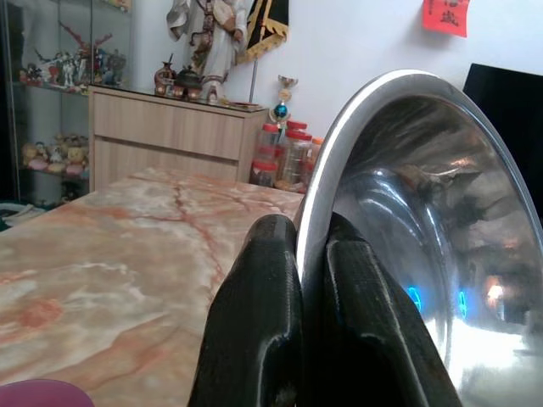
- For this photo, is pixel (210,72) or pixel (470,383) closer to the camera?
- Pixel (470,383)
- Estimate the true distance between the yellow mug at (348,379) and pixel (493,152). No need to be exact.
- Not in this picture
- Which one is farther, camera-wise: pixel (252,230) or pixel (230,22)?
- Pixel (230,22)
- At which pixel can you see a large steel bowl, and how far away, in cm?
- (424,247), 17 centimetres
